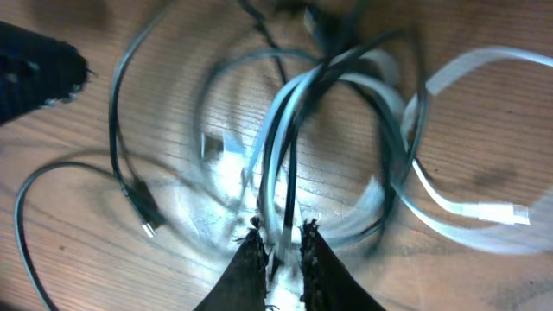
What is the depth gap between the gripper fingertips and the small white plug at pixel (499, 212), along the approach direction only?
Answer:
8 centimetres
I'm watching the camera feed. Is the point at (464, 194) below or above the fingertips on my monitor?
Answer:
above
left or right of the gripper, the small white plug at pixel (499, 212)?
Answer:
right
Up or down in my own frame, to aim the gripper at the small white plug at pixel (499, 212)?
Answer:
down
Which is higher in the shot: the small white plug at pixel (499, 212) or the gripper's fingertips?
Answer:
the small white plug at pixel (499, 212)
